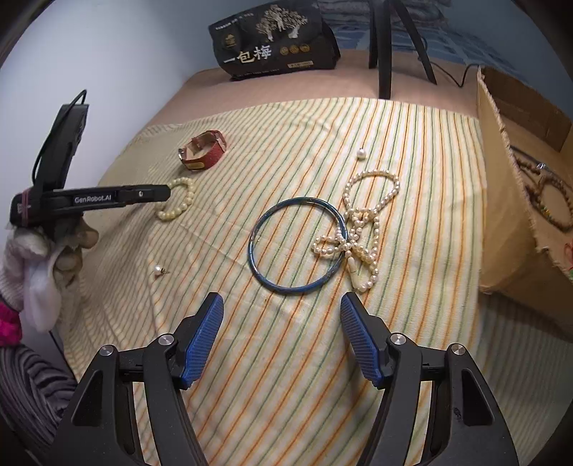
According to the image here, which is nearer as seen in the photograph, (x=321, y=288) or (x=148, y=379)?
(x=148, y=379)

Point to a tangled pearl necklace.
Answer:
(362, 229)

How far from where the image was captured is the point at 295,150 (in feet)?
0.647

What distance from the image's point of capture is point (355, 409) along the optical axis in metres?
0.089

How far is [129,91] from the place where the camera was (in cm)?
36.2

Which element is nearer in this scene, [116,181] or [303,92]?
[303,92]

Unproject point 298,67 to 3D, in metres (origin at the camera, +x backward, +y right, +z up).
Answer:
(-0.306, 0.029, 0.303)

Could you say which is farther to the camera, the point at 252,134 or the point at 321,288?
the point at 252,134

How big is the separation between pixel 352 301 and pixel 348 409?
64 millimetres

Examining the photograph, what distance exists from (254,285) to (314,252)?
1.77 inches

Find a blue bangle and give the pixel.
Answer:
(250, 253)

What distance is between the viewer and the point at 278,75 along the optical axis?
32.5cm

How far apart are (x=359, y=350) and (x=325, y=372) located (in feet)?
0.122

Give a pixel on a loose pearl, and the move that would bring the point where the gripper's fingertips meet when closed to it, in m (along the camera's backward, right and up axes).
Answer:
[361, 153], offset (-0.038, 0.065, 0.108)

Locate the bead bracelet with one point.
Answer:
[182,207]

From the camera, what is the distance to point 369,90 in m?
0.228

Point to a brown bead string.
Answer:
(552,201)

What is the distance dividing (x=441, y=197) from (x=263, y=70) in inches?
15.26

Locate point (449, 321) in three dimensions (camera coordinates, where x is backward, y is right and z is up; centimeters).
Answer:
(-9.3, 9.7, -4.8)

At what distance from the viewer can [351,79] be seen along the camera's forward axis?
0.253 meters

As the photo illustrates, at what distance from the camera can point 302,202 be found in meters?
0.164

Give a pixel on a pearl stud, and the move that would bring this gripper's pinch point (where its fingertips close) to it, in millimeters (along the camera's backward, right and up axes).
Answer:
(158, 271), offset (-49, -114, 7)

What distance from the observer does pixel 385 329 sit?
78 millimetres
